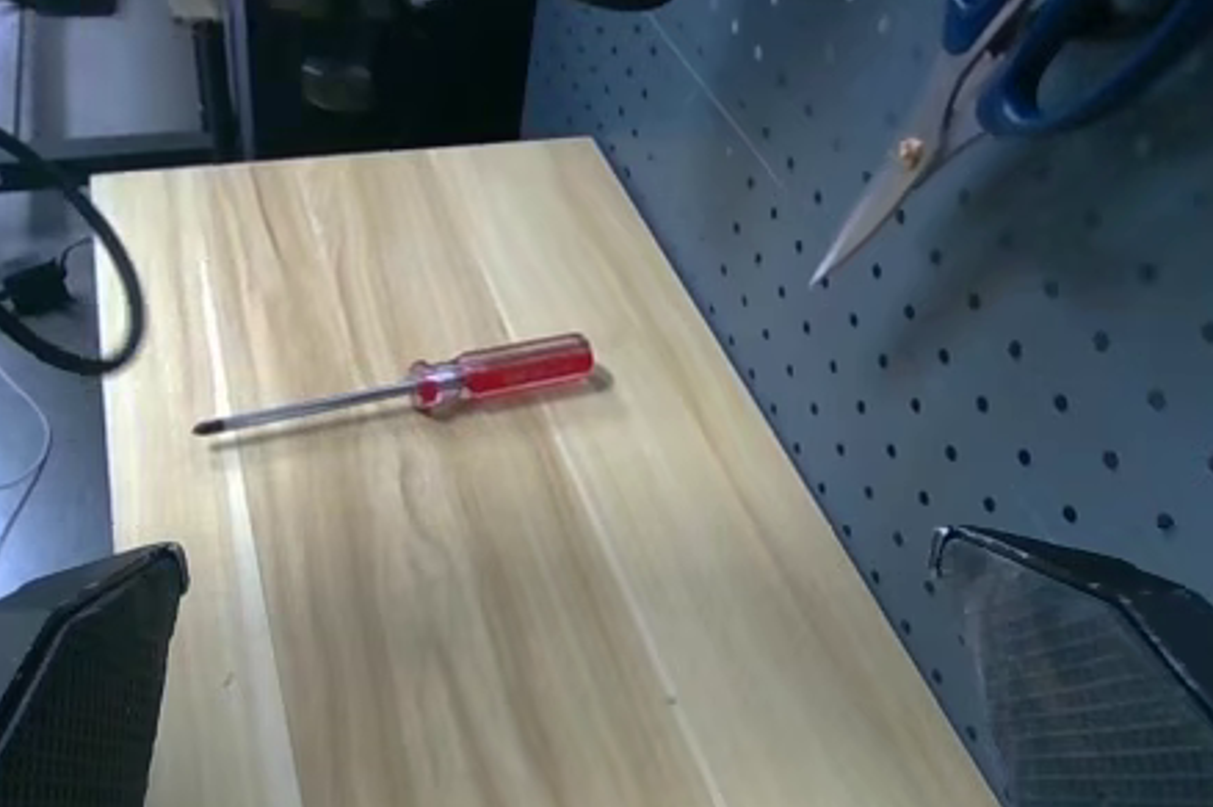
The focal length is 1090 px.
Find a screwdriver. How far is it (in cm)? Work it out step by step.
Position in the image: (542, 363)
Edges: (194, 433), (593, 353)
Size in pixels = √((593 - 194)² + (433 - 353)²) = 407 px
Real size ≈ 17.5 cm
Distance from the camera = focal length × real size / size in pixels = 1090 × 17.5 / 407 = 46.9 cm
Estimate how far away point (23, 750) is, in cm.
7.0
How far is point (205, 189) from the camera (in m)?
0.568
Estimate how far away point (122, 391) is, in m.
0.470
